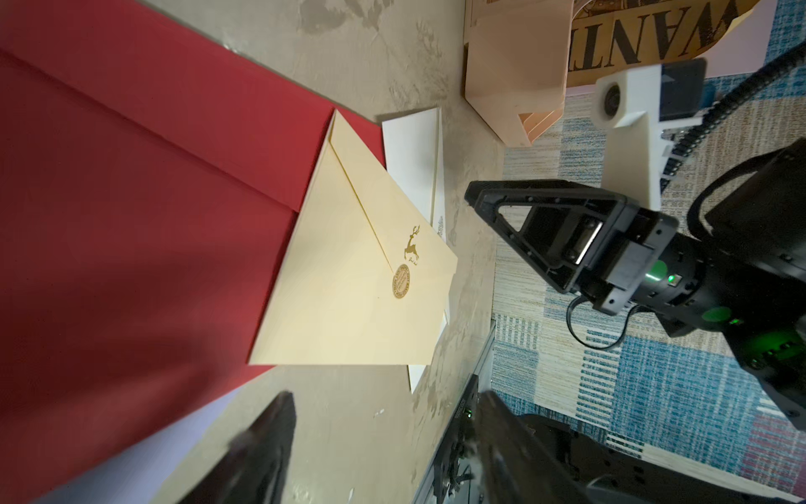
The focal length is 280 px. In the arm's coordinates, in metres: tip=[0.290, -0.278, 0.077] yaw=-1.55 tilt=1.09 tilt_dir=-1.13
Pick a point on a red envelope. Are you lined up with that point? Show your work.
Red envelope: at (160, 144)
Going straight down, the gripper lands at: (278, 362)
Error right in the picture ≈ -0.039 m
Error up in the picture ≈ 0.078 m
Picture right, in the arm's axes = (cos(yaw), sin(yaw)) = (cos(-1.55), sin(-1.55)) = (0.021, -1.000)
Picture up, in the arm's axes = (-sin(yaw), cos(yaw)) = (1.000, 0.021)
Move = error right * picture right + error up * picture up = -0.039 * (0.021, -1.000) + 0.078 * (1.000, 0.021) = (0.077, 0.041) m
Target = tip + move = (0.290, -0.278) + (0.077, 0.041) = (0.367, -0.237) m
Length of the move = sqrt(0.077^2 + 0.041^2) = 0.087 m
Lined up (within 0.02 m)? 0.087 >= 0.02, so no
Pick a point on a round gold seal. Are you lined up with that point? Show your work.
Round gold seal: at (401, 279)
Going straight down, the gripper lands at: (278, 362)
Error right in the picture ≈ 0.109 m
Error up in the picture ≈ 0.014 m
Picture right, in the arm's axes = (cos(yaw), sin(yaw)) = (cos(-1.55), sin(-1.55)) = (0.021, -1.000)
Picture up, in the arm's axes = (-sin(yaw), cos(yaw)) = (1.000, 0.021)
Move = error right * picture right + error up * picture up = 0.109 * (0.021, -1.000) + 0.014 * (1.000, 0.021) = (0.016, -0.109) m
Target = tip + move = (0.290, -0.278) + (0.016, -0.109) = (0.306, -0.387) m
Length of the move = sqrt(0.016^2 + (-0.109)^2) = 0.110 m
Lined up (within 0.02 m)? 0.110 >= 0.02, so no
